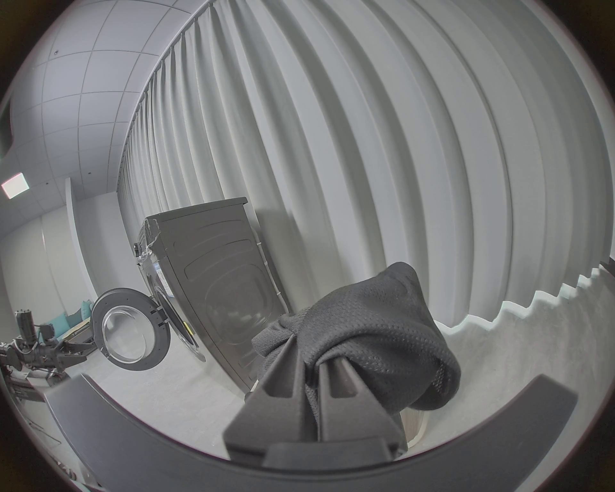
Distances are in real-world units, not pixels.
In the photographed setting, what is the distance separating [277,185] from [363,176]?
0.423 metres

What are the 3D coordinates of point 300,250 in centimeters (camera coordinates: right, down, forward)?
(-3.6, 2.5, 81.0)

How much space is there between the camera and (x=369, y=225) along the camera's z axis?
64.6cm

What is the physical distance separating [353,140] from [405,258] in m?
0.510

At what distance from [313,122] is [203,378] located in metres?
1.473

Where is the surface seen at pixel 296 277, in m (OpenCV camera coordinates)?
(-0.063, 0.171, 0.891)

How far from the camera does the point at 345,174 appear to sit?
58.7cm

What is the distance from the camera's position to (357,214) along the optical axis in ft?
2.040

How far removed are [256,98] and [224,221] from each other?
620mm

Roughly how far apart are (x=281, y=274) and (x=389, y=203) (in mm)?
615

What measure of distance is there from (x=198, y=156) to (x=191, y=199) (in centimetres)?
32.1

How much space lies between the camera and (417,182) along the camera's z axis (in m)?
0.544

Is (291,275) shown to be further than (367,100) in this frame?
Yes

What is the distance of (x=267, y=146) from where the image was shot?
0.718 metres

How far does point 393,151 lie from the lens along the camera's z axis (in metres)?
0.502

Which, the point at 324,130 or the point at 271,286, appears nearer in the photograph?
the point at 324,130

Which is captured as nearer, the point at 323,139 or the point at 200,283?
the point at 200,283

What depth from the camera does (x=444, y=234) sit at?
1.719ft

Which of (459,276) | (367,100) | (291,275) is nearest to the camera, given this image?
(367,100)

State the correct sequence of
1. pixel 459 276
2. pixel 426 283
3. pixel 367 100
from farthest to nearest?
1. pixel 426 283
2. pixel 459 276
3. pixel 367 100

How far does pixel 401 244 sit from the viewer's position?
1.950ft

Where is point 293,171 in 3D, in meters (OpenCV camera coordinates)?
(-0.061, -0.326, 0.691)

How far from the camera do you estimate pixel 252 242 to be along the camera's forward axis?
68.2 cm
